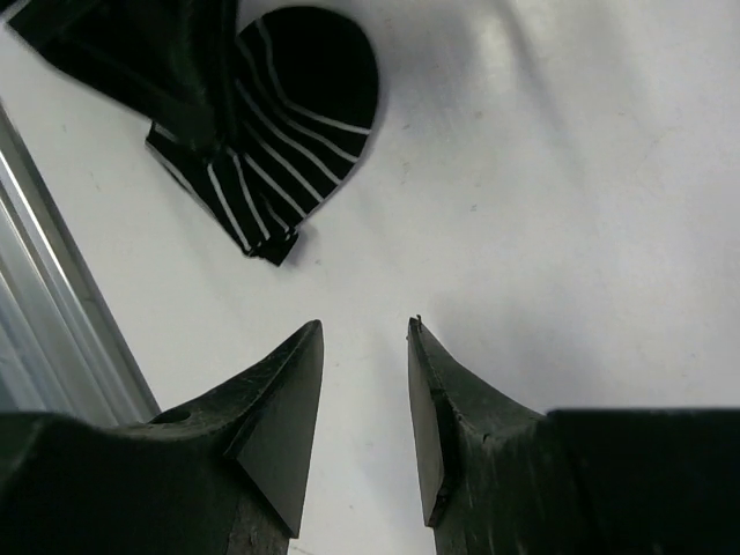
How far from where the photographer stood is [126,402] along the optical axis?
0.937 feet

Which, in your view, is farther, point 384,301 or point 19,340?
point 19,340

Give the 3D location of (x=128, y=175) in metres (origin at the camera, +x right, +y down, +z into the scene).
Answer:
(-0.140, -0.056, 0.252)

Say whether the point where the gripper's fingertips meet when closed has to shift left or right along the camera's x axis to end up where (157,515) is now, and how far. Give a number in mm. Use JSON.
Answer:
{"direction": "left", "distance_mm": 20}

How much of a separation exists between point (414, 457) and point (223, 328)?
12.6cm

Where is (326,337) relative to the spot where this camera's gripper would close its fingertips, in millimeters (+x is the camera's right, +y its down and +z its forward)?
(-22, 14, 89)

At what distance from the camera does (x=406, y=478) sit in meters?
0.242

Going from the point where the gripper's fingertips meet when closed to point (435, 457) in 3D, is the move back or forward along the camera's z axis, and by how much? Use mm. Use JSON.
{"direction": "back", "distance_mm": 69}

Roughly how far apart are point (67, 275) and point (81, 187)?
2.24 inches

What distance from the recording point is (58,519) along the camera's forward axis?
36 mm

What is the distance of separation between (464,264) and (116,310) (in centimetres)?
21.0

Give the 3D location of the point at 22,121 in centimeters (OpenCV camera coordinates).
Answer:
(-21.1, -9.1, 26.6)

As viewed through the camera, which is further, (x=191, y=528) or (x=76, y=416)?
(x=76, y=416)

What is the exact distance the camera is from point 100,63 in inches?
6.59

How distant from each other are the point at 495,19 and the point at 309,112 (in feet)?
0.295

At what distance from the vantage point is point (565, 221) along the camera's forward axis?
0.195 m

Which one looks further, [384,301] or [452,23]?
[384,301]

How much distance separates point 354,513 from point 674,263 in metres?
0.208

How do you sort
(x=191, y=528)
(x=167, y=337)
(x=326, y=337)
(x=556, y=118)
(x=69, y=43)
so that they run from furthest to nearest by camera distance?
(x=167, y=337), (x=326, y=337), (x=556, y=118), (x=69, y=43), (x=191, y=528)

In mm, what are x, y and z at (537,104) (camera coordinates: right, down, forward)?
(66, -71, 189)

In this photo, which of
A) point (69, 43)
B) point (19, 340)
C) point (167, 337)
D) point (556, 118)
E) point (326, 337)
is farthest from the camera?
point (19, 340)

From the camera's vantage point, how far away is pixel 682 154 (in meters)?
0.178

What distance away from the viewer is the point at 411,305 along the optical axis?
22.2cm

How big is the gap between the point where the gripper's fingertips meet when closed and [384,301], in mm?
76

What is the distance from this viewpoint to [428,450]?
92 mm

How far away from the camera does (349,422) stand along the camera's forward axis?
24.4 cm

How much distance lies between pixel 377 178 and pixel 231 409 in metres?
0.153
